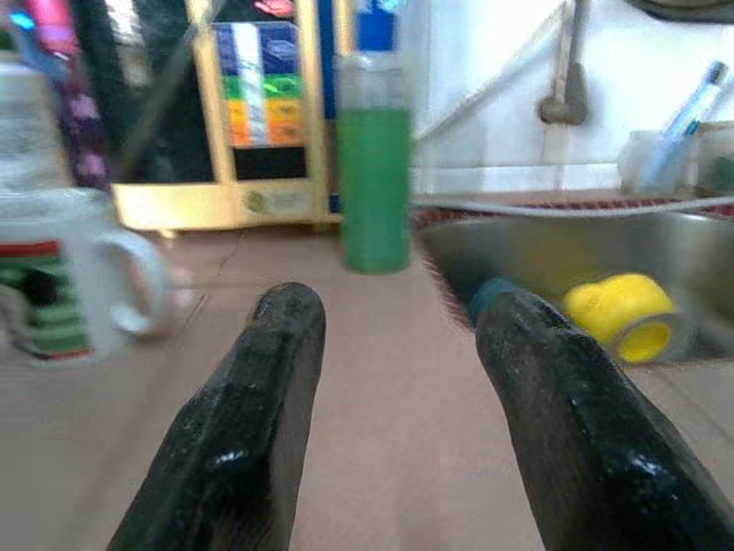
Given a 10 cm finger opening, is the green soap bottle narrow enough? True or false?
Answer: True.
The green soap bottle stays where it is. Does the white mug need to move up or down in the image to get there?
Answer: Up.
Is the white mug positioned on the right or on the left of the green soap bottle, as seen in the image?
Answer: Left.
